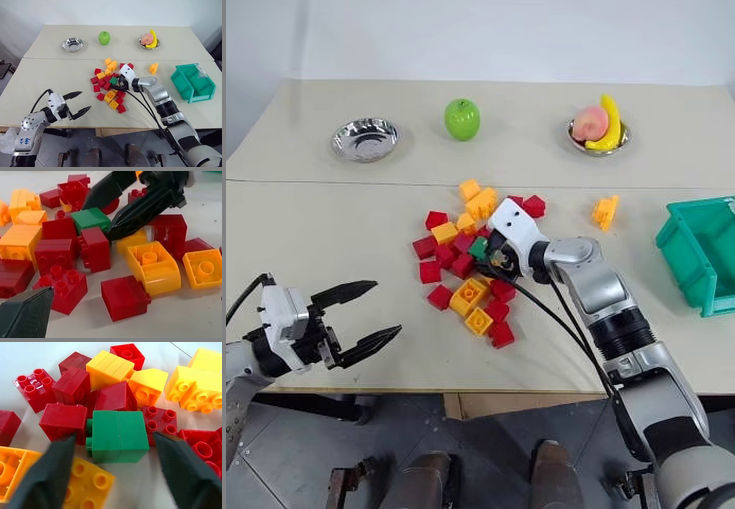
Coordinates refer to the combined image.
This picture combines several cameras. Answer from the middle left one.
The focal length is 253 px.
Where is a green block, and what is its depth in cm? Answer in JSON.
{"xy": [91, 219], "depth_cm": 26.0}
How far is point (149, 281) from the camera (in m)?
0.201
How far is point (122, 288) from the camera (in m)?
0.202
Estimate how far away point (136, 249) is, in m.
0.231
